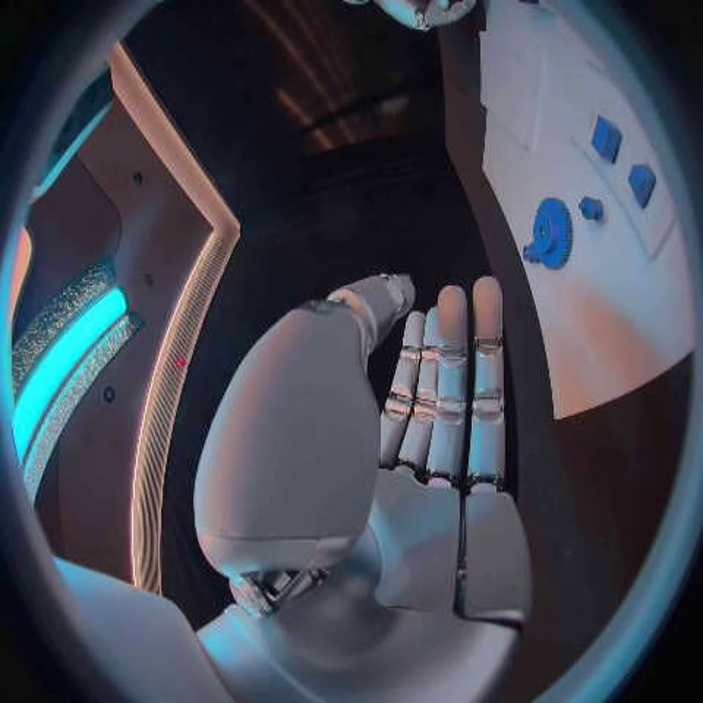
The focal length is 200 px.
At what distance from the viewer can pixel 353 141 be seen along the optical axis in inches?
39.65

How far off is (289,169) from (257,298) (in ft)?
2.775

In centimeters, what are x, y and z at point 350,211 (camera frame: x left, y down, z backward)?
(2.2, -64.0, -103.0)

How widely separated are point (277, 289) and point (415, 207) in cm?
82.0

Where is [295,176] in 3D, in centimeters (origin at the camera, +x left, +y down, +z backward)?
(44.8, -105.9, -124.3)

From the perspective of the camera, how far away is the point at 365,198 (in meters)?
1.022

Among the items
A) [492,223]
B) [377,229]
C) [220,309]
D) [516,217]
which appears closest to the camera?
[516,217]

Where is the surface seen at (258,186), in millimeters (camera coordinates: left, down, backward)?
(810, -1116, -1347)

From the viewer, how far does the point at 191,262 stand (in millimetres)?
1257

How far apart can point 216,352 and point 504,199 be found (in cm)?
150.6

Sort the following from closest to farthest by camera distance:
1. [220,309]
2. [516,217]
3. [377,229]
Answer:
[516,217] → [377,229] → [220,309]

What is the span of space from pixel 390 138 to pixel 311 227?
2.215 feet

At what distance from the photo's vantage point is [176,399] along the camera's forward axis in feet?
3.785

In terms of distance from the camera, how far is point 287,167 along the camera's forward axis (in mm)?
1203

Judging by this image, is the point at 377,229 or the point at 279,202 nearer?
the point at 377,229

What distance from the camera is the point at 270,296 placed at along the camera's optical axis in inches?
42.20

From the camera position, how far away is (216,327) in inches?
48.59

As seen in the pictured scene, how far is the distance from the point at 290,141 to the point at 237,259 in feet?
2.749

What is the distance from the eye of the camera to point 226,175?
1.295 meters

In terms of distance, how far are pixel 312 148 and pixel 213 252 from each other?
1078 mm

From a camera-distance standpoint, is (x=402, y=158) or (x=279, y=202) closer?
(x=402, y=158)

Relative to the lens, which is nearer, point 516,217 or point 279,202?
point 516,217

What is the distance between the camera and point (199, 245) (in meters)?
1.309
